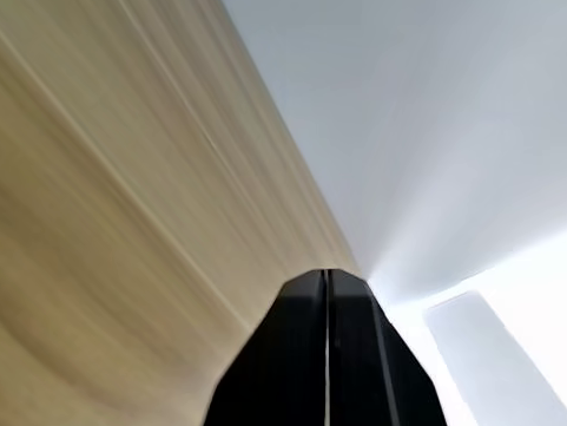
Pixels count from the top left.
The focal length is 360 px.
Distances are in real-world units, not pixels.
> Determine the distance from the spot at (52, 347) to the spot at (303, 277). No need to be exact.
8 cm
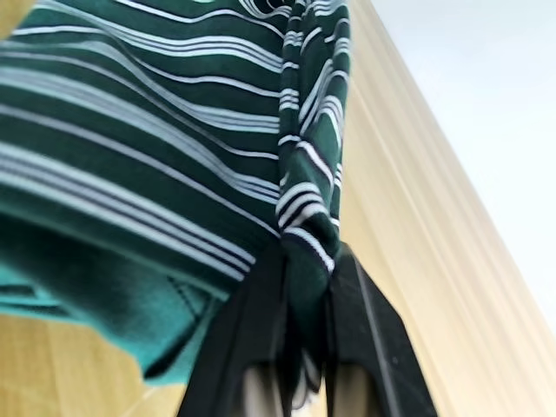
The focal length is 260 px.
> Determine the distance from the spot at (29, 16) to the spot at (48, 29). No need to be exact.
2 cm
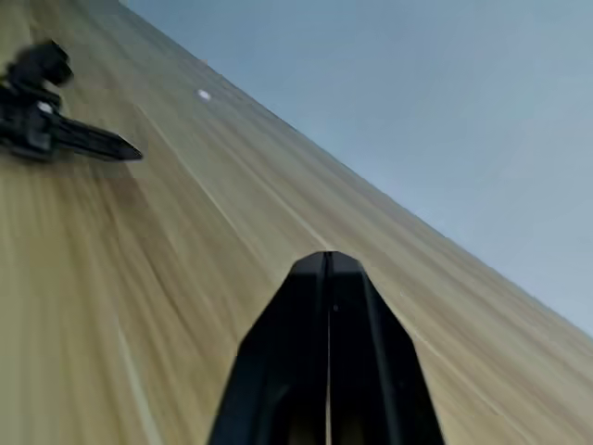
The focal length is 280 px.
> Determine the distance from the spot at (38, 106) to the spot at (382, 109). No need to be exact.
55 cm
